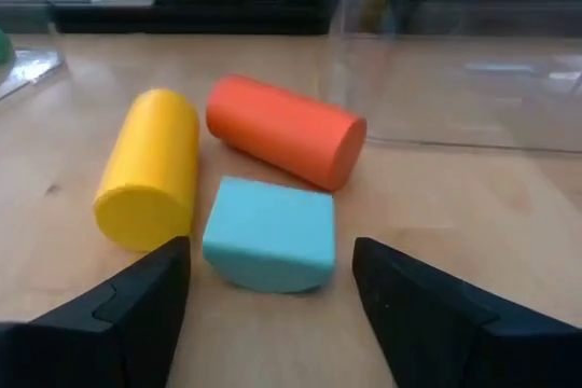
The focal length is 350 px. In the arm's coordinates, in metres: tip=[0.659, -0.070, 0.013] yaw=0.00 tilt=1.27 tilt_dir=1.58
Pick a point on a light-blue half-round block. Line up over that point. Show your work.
Light-blue half-round block: at (268, 234)
Spot straight below the gripper: (272, 258)
Error right in the picture ≈ -0.001 m
Error up in the picture ≈ -0.003 m
Picture right, in the arm's axes = (cos(yaw), sin(yaw)) = (cos(0.00), sin(0.00)) = (1.000, 0.000)
Picture up, in the arm's axes = (-sin(yaw), cos(yaw)) = (0.000, 1.000)
Move = error right · picture right + error up · picture up = -0.001 · (1.000, 0.000) + (-0.003) · (0.000, 1.000) = (-0.001, -0.003) m
Target = tip + move = (0.659, -0.070) + (-0.001, -0.003) = (0.658, -0.073) m
Length of the move = √((-0.001)² + (-0.003)²) = 0.003 m
Lined up to begin with (within 0.02 m)? 0.003 < 0.02, so yes
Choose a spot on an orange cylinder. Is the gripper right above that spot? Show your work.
Orange cylinder: at (286, 128)
Spot straight below the gripper: (272, 258)
Error right in the picture ≈ 0.008 m
Error up in the picture ≈ 0.044 m
Picture right, in the arm's axes = (cos(yaw), sin(yaw)) = (cos(0.00), sin(0.00)) = (1.000, 0.000)
Picture up, in the arm's axes = (-sin(yaw), cos(yaw)) = (0.000, 1.000)
Move = error right · picture right + error up · picture up = 0.008 · (1.000, 0.000) + 0.044 · (0.000, 1.000) = (0.008, 0.044) m
Target = tip + move = (0.659, -0.070) + (0.008, 0.044) = (0.667, -0.026) m
Length of the move = √(0.008² + 0.044²) = 0.045 m
Lined up (within 0.02 m)? 0.045 ≥ 0.02, so no
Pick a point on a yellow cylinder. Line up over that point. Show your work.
Yellow cylinder: at (149, 167)
Spot straight below the gripper: (272, 258)
Error right in the picture ≈ -0.038 m
Error up in the picture ≈ 0.016 m
Picture right, in the arm's axes = (cos(yaw), sin(yaw)) = (cos(0.00), sin(0.00)) = (1.000, 0.000)
Picture up, in the arm's axes = (-sin(yaw), cos(yaw)) = (0.000, 1.000)
Move = error right · picture right + error up · picture up = -0.038 · (1.000, 0.000) + 0.016 · (0.000, 1.000) = (-0.038, 0.016) m
Target = tip + move = (0.659, -0.070) + (-0.038, 0.016) = (0.621, -0.054) m
Length of the move = √((-0.038)² + 0.016²) = 0.041 m
Lined up to begin with (within 0.02 m)? 0.041 ≥ 0.02, so no
